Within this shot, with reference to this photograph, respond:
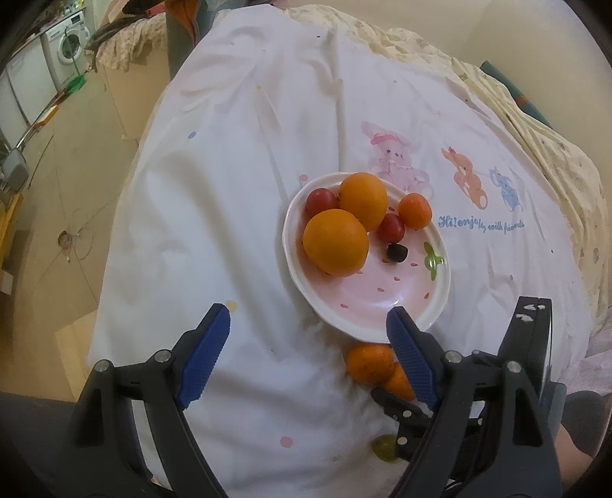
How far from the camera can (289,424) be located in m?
0.152

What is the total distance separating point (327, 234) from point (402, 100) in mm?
428

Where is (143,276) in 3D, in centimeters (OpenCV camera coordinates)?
(-14.4, 2.7, 16.9)

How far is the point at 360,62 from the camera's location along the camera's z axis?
0.451 meters

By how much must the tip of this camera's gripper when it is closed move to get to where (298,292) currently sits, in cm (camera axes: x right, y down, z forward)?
(-0.8, 0.5, 7.2)

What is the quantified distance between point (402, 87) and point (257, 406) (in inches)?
25.64

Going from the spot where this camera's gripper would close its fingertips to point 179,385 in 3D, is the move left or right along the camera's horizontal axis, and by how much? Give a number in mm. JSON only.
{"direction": "left", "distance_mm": 42}

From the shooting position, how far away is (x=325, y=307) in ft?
0.639

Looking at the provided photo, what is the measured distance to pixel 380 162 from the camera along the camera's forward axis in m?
0.315

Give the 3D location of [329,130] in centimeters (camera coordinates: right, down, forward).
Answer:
(3.1, -16.4, 30.7)

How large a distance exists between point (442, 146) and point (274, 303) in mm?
424

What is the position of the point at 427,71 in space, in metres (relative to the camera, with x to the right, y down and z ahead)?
(0.425, -0.619, 0.583)

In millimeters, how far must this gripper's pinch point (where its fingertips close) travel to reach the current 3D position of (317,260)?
73

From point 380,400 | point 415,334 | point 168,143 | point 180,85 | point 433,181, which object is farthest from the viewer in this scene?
point 433,181

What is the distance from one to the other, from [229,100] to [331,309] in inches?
11.40

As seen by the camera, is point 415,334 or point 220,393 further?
point 220,393

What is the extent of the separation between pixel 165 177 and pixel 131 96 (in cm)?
66.2

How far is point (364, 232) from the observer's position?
203mm

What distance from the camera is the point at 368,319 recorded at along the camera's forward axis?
0.702 feet

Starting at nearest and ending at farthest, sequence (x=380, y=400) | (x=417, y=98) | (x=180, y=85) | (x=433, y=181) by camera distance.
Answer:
(x=380, y=400) → (x=180, y=85) → (x=433, y=181) → (x=417, y=98)

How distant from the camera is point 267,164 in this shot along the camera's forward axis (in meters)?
0.253

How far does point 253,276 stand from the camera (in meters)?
0.194

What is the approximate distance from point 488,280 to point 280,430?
34.3 cm

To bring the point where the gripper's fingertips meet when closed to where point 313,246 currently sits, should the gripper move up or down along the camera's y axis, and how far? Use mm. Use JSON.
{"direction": "up", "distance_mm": 34}

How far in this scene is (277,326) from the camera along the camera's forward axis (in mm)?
189

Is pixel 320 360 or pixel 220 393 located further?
pixel 320 360
